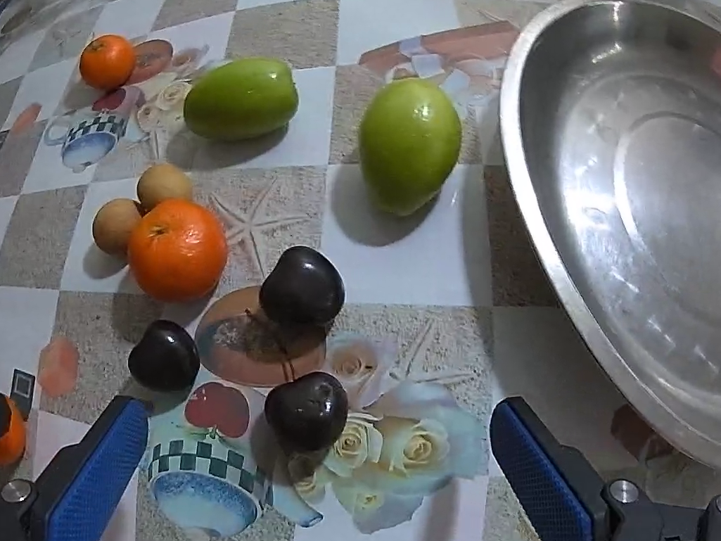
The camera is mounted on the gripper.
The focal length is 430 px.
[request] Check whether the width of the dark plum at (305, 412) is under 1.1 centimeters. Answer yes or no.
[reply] No
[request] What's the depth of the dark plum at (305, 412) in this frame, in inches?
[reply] 5.2 inches
